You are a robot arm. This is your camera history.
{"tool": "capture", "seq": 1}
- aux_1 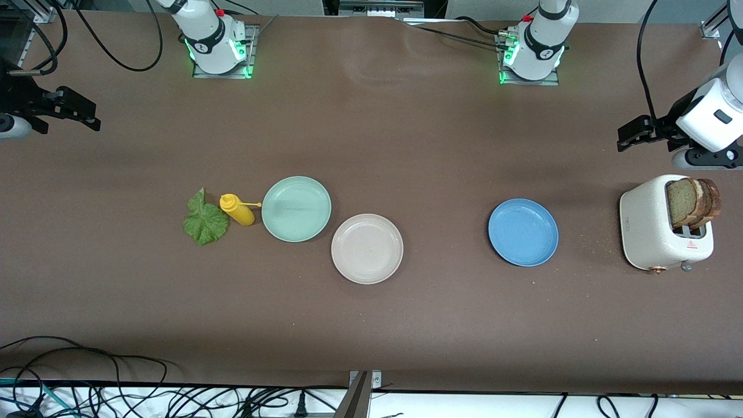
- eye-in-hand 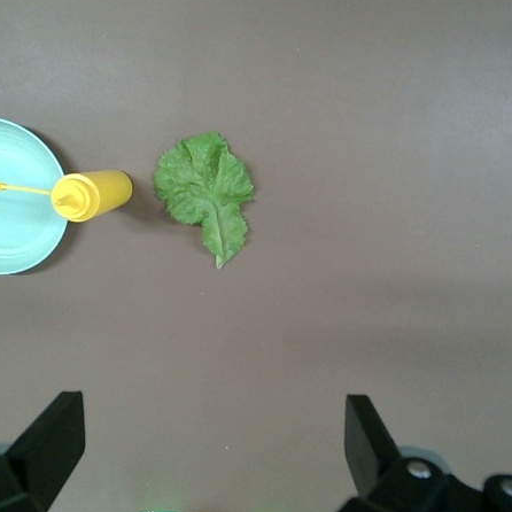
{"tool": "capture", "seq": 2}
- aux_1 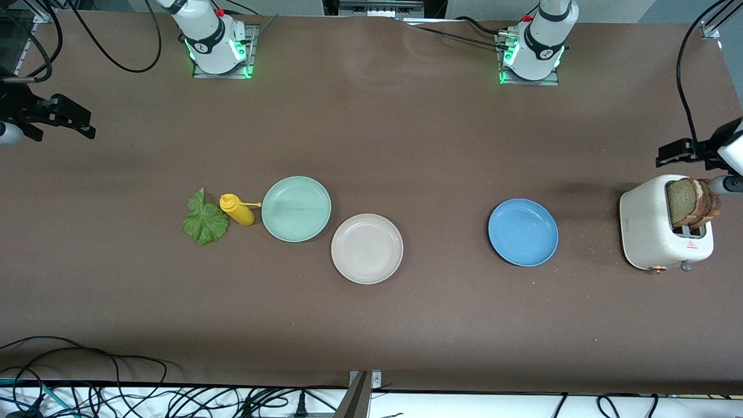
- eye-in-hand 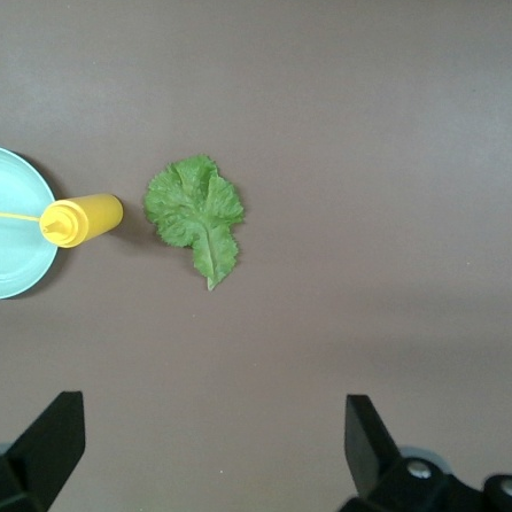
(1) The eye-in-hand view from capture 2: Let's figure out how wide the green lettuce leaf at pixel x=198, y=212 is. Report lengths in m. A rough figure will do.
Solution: Around 0.15 m, I'd say.
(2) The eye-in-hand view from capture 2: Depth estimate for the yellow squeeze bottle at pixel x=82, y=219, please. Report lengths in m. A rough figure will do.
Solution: The camera is 0.44 m from the yellow squeeze bottle at pixel x=82, y=219.
